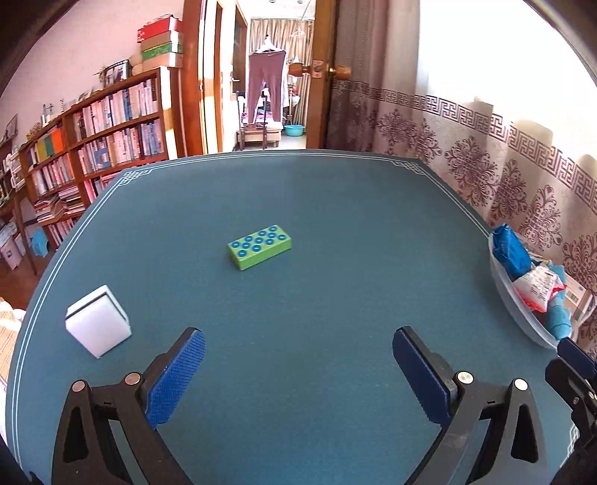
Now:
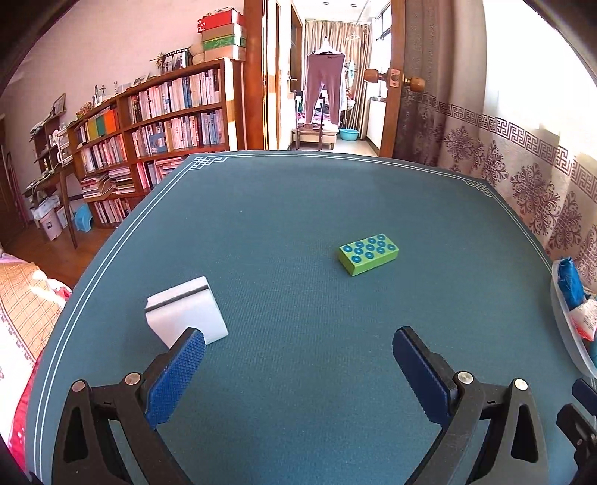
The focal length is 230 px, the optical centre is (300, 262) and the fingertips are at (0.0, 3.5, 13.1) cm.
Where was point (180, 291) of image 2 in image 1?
[86, 300]
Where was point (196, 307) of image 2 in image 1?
[98, 313]
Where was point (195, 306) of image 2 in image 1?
[97, 312]
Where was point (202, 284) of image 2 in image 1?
[102, 292]
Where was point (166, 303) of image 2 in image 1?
[77, 311]
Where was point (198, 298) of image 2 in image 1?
[99, 304]
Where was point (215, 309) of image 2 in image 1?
[114, 313]
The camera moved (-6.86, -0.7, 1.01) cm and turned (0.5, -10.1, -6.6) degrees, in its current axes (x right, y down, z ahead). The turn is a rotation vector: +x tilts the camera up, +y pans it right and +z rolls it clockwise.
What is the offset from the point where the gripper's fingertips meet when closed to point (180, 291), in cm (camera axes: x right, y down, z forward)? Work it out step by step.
In image 1: (86, 300)
Lens distortion: too large to triangulate
Depth ≈ 14.8 cm
Right of the camera ≈ -8.6 cm
Down from the camera ≈ 2.1 cm
From the fingertips = (right, down, depth) - fingertips = (-8.6, 2.1, 14.8) - (0.0, 3.5, 13.1) = (-8.6, -1.4, 1.7) cm
Would the fingertips close on that exact spot? no
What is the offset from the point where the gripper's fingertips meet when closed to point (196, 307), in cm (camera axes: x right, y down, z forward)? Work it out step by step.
In image 1: (98, 313)
Lens distortion: too large to triangulate
Depth ≈ 14.3 cm
Right of the camera ≈ -7.1 cm
Down from the camera ≈ 3.1 cm
From the fingertips = (right, down, depth) - fingertips = (-7.1, 3.1, 14.3) - (0.0, 3.5, 13.1) = (-7.1, -0.4, 1.2) cm
Would the fingertips close on that exact spot? no
